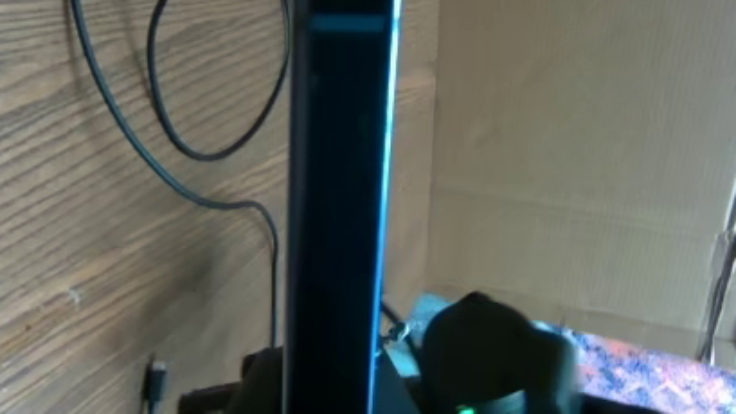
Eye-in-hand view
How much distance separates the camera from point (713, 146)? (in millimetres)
roughly 849 millimetres

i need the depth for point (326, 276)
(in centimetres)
roughly 6.1 centimetres

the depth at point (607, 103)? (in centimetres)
roughly 87.4 centimetres

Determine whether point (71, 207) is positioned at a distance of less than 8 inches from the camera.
no

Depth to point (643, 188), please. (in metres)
roughly 0.903 metres

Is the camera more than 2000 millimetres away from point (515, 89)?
no

